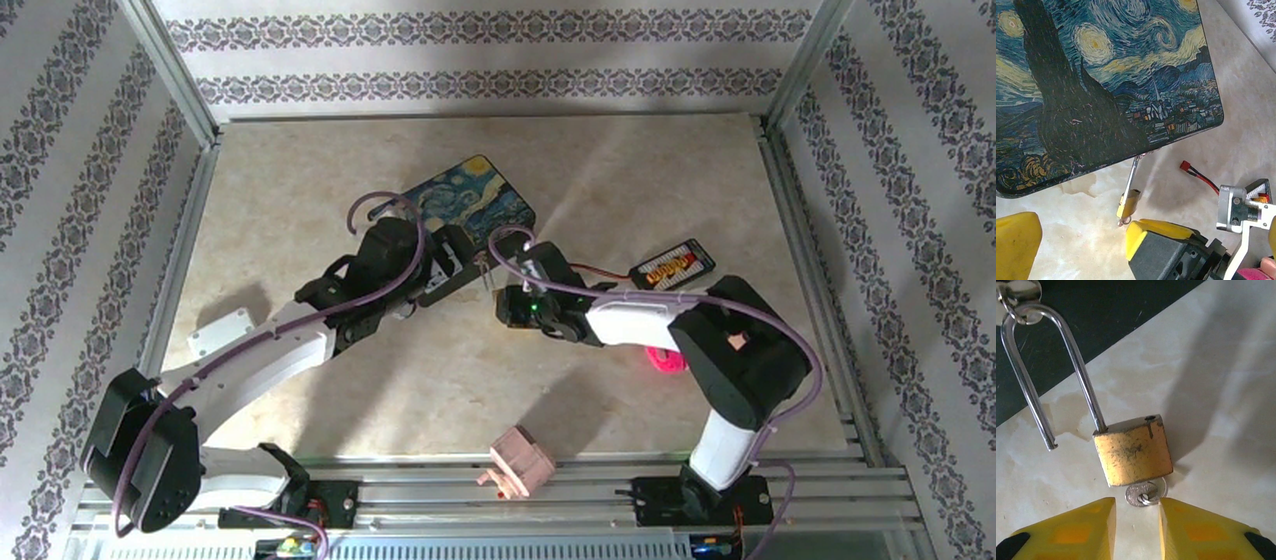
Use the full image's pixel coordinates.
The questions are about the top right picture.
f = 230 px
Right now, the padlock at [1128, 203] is seven inches from the gripper tips.
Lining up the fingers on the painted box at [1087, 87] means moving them two inches to the left and one inch up.
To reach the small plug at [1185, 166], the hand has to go right.
